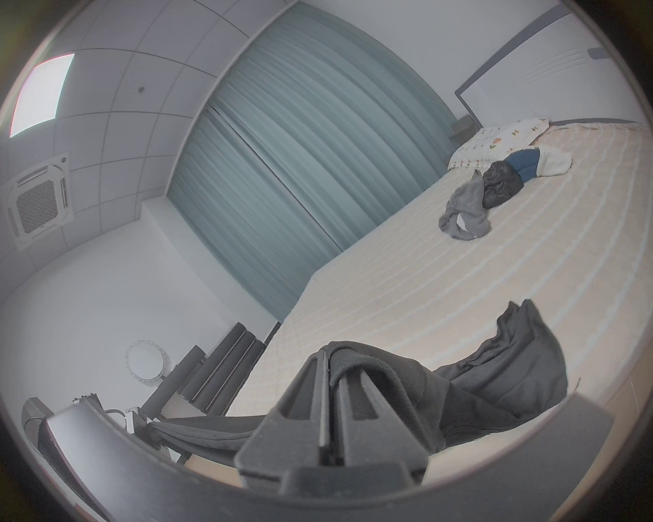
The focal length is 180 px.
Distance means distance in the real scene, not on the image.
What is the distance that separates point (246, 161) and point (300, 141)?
2.179ft

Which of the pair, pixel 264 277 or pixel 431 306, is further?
pixel 264 277

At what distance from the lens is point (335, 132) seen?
1.374 metres

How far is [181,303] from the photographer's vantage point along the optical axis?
1951mm

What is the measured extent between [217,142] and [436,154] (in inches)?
93.52

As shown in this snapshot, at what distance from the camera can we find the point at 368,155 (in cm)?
140.6

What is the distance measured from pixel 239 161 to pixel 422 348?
222.1 cm

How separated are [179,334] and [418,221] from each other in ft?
9.119

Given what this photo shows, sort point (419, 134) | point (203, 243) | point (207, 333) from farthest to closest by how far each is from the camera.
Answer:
point (203, 243) → point (207, 333) → point (419, 134)

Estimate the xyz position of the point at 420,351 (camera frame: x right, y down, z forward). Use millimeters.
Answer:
(193, 185, 309)

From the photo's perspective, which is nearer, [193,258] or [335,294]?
[335,294]

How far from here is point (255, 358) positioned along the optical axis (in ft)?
6.682

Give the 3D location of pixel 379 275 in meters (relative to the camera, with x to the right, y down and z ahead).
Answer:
(0.221, 0.059, 0.713)

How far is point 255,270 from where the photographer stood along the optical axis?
7.583ft

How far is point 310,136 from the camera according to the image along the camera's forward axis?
1.438 metres

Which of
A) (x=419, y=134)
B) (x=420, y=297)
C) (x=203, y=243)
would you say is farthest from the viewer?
(x=203, y=243)

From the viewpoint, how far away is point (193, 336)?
1856mm

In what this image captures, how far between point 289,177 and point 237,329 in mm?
2020

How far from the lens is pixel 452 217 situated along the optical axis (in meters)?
0.525

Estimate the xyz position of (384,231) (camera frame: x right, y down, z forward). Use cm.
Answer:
(39.8, -20.5, 115.9)

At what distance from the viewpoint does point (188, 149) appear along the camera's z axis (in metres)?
1.753

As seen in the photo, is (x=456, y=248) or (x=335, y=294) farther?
(x=335, y=294)

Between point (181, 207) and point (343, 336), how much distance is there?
10.036 ft
